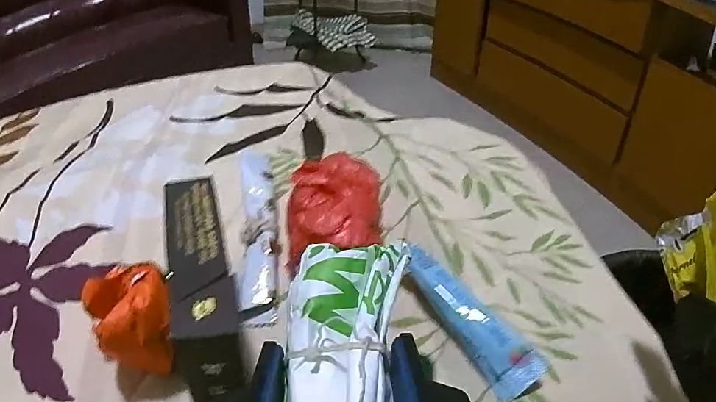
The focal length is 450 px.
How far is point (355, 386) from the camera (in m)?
0.104
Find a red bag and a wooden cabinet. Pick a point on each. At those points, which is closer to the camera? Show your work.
Red bag: pixel (334, 205), depth: about 20.0 cm
Wooden cabinet: pixel (610, 80), depth: about 108.5 cm
Compare the depths: 20.0 < 108.5
Closer to the camera: red bag
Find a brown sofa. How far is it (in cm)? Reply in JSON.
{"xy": [36, 21], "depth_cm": 143.2}
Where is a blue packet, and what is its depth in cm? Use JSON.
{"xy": [470, 322], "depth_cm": 18.4}
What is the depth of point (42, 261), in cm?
22.3
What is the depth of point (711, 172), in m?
0.863
